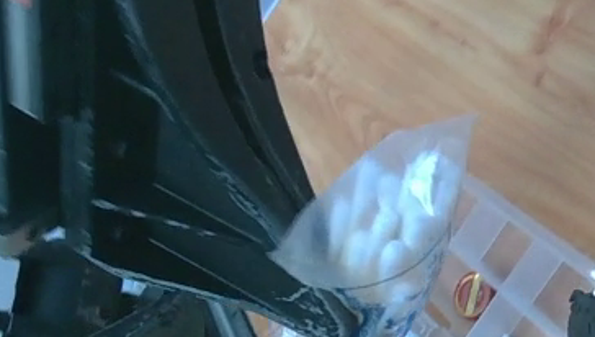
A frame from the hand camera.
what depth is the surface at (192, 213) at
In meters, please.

approximately 0.198 m

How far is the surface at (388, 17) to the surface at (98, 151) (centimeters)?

approximately 38.4 cm

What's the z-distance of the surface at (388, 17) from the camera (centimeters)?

approximately 53.6 cm

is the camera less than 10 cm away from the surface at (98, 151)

no

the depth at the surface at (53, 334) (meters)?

approximately 0.467 m

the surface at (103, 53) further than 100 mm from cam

yes

